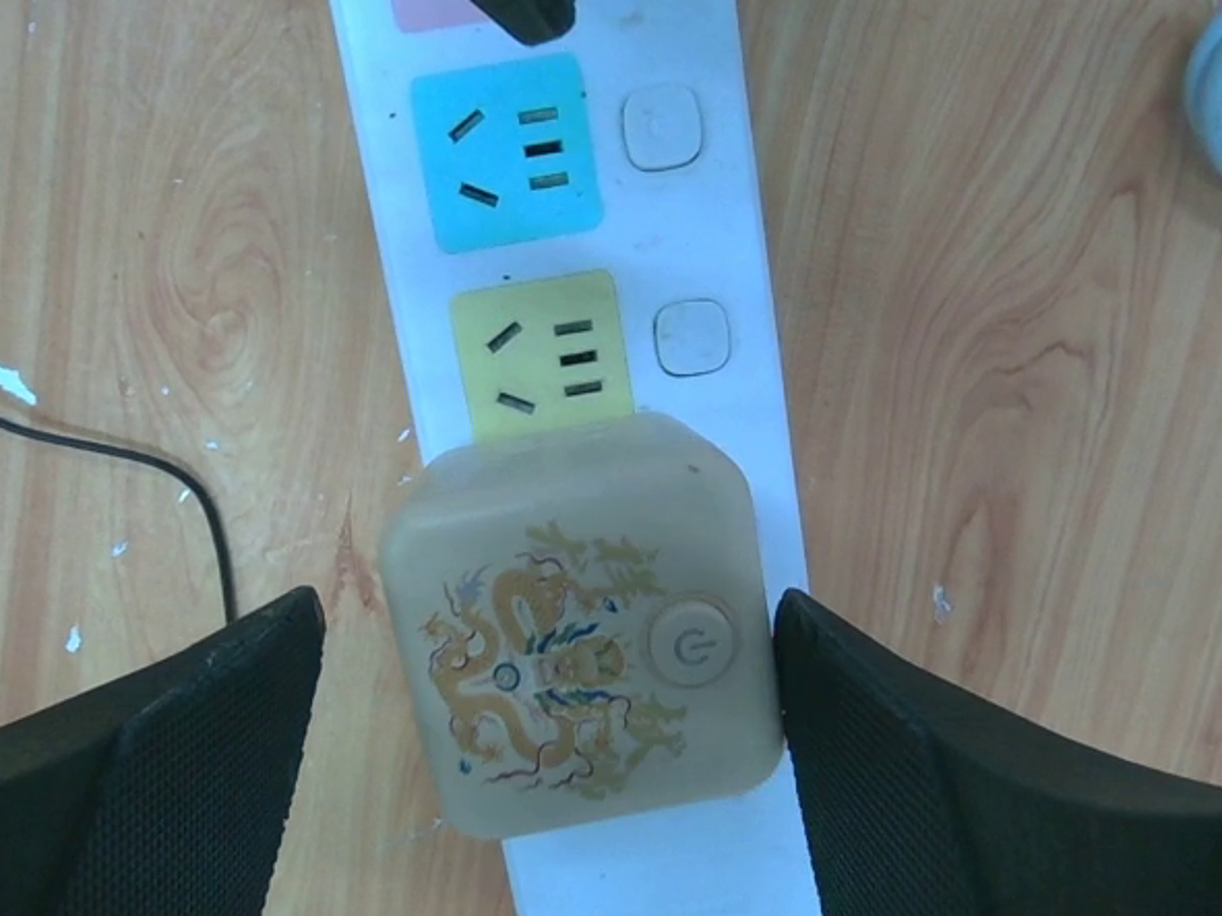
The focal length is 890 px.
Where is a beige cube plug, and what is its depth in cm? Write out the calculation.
Location: (573, 588)
Opposite edges: (404, 657), (763, 589)
Apparent size = sqrt((763 - 404)^2 + (657 - 589)^2) = 365 px
Physical size ≈ 5.4 cm
Depth = focal length * physical size / apparent size = 890 * 5.4 / 365 = 13.2 cm
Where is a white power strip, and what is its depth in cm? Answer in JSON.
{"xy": [646, 888], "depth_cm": 20.6}
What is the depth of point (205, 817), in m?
0.103
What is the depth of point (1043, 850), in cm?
6.1
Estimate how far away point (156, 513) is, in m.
0.213
